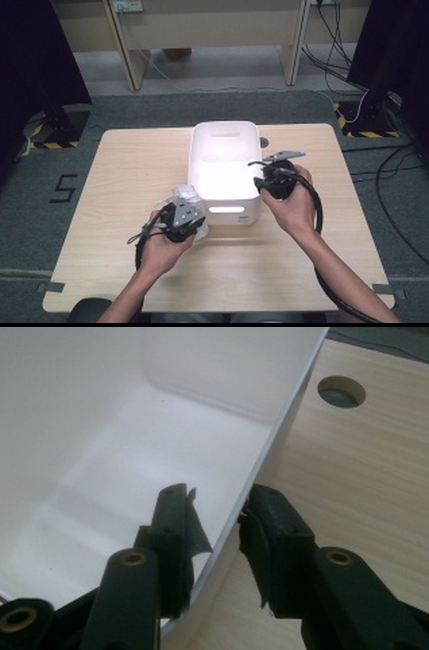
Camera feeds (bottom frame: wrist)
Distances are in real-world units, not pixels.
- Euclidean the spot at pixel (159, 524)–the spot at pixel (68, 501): 208 millimetres
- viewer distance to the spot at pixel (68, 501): 253 millimetres
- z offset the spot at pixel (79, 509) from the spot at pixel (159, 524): 172 millimetres
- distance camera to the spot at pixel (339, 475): 283 millimetres
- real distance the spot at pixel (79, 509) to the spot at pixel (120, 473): 48 millimetres
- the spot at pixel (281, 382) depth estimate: 278 millimetres
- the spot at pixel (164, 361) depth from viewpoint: 307 millimetres
